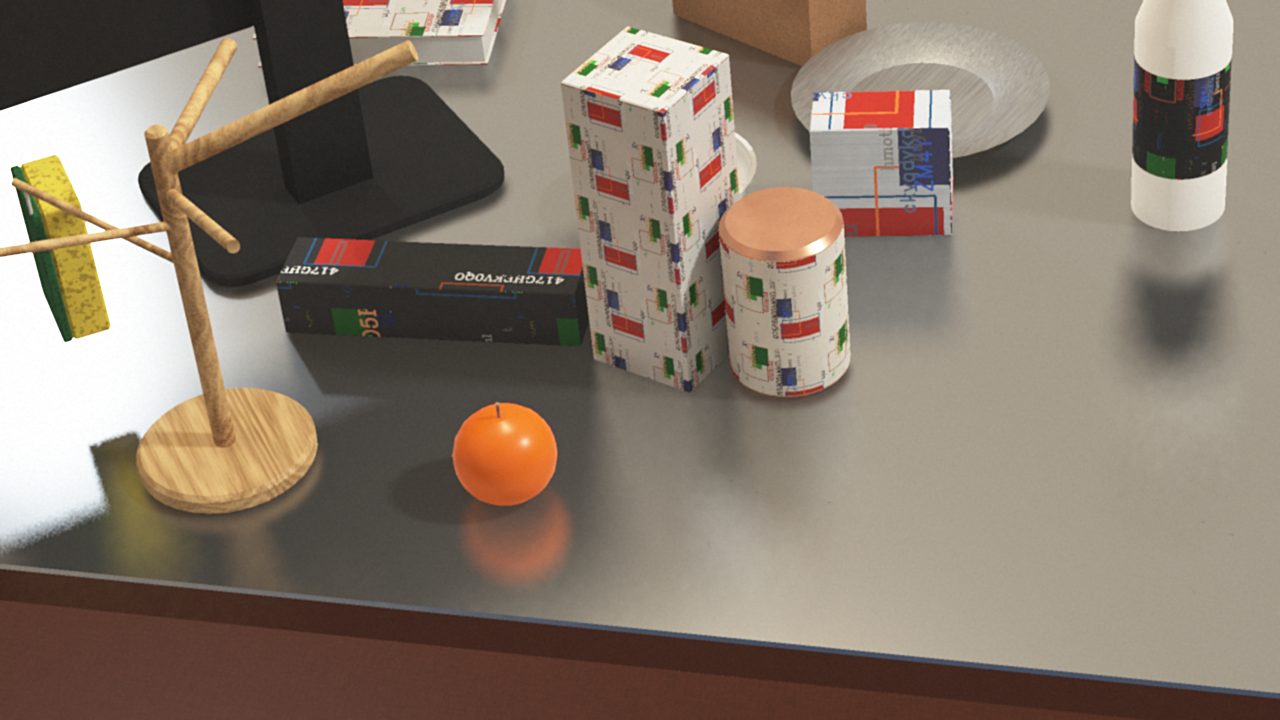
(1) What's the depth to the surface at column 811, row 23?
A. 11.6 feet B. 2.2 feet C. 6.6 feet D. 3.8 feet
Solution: C.
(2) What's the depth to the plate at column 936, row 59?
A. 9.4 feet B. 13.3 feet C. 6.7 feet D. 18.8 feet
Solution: C.
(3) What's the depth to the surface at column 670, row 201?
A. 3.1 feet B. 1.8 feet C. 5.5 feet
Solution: C.
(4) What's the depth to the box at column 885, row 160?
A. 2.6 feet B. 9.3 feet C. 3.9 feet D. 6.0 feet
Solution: D.
